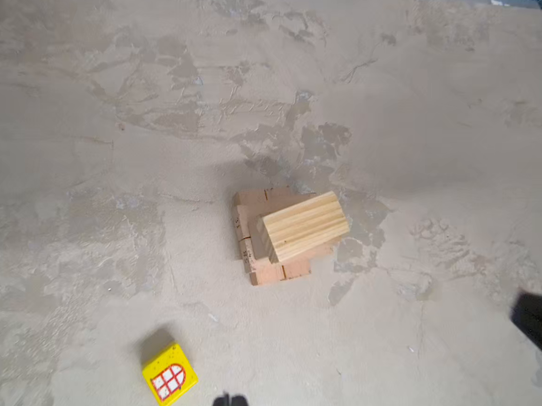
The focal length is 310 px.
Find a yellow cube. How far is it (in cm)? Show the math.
Pixel: (169, 375)
Edges: (154, 358), (183, 393)
Apparent span = √((183 - 154)² + (393 - 358)²) = 45 px
Actual span ≈ 3.0 cm
Distance from the camera = focal length · actual span / apparent span = 310 · 3.0 / 45 = 20.7 cm
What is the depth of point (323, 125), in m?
0.330
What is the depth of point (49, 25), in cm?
27.8
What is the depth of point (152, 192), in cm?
26.4
